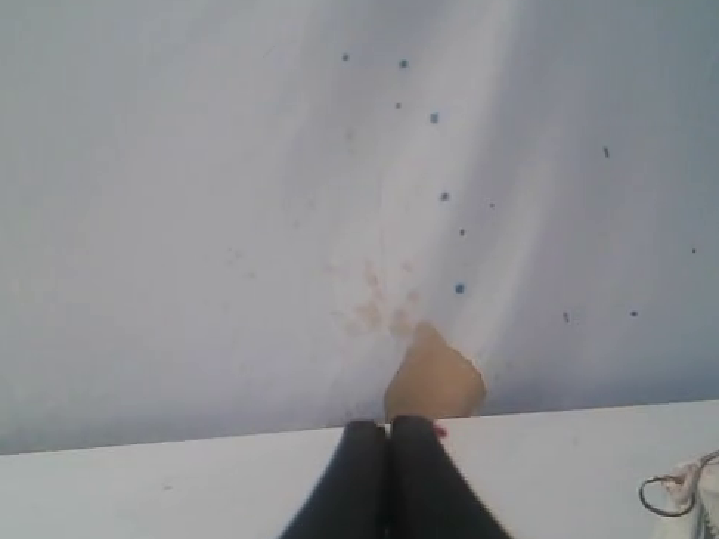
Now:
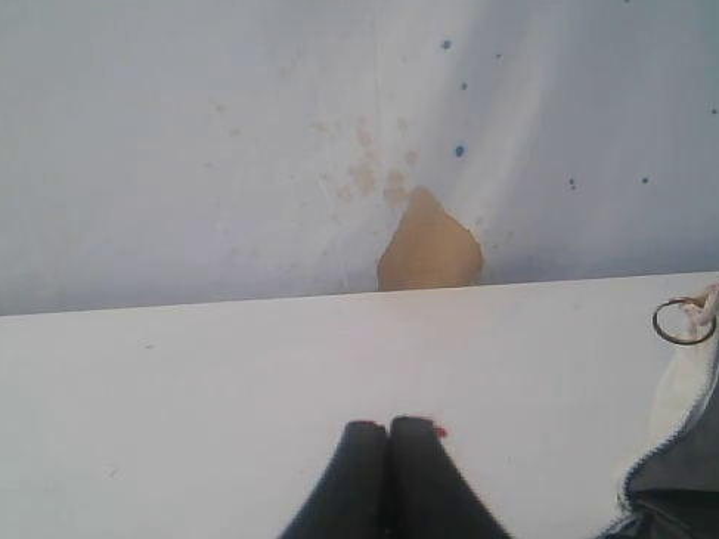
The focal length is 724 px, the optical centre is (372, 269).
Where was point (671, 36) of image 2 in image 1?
[649, 187]
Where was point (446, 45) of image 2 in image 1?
[444, 196]
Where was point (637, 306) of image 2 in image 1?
[633, 439]
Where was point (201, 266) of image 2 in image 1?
[216, 398]
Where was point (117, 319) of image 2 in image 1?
[136, 454]
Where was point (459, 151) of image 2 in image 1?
[460, 289]
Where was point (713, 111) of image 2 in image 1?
[694, 252]
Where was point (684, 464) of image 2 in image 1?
out of view
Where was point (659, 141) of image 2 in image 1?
[645, 279]
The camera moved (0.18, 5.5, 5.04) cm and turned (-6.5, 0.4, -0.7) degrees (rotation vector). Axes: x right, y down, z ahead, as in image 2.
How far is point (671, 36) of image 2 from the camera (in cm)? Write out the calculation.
Same point in image 1: (649, 187)
Lens distortion: small
With the camera's turn undone = (649, 187) rotated by (6.5, -0.4, 0.7) degrees = (650, 106)
Disparity in y = 106 - 36 = 70 px
Pixels from centre = 106 - 269 = -163 px
Depth = (focal length * move down - pixels from centre * move ahead) / disparity = (724 * 5.5 - (-163) * 5.04) / 70 = (3982 - (-821.52)) / 70 = 4803.52 / 70 = 68.6 cm
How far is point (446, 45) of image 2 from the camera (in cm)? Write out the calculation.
Same point in image 1: (444, 196)
Lens distortion: small
With the camera's turn undone = (444, 196) rotated by (6.5, -0.4, 0.7) degrees = (442, 113)
Disparity in y = 113 - 45 = 68 px
Pixels from centre = 113 - 269 = -156 px
Depth = (focal length * move down - pixels from centre * move ahead) / disparity = (724 * 5.5 - (-156) * 5.04) / 68 = (3982 - (-786.24)) / 68 = 4768.24 / 68 = 70.1 cm
